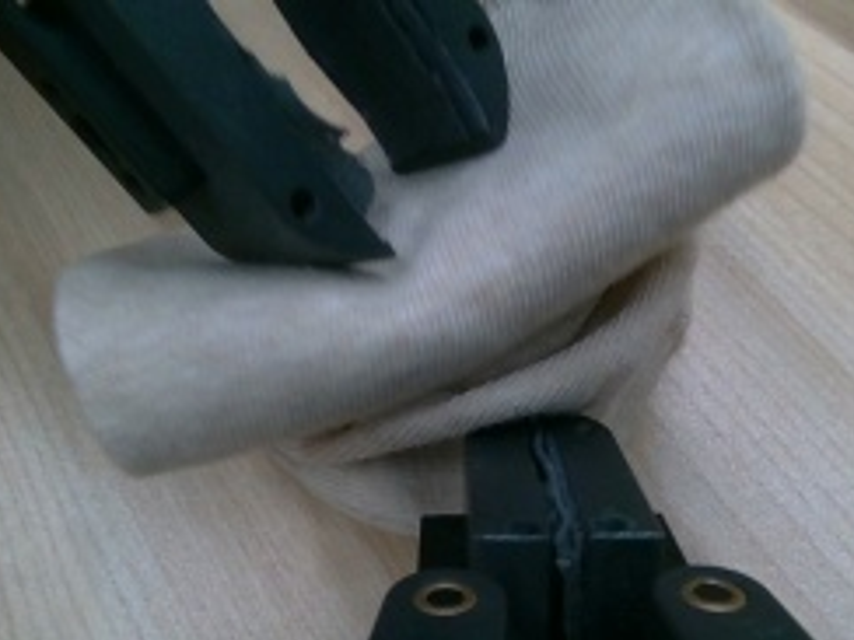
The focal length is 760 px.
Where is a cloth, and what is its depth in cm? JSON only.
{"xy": [337, 368], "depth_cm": 7.8}
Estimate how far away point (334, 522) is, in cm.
11.4
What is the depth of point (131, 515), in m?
0.117
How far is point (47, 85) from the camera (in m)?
0.074
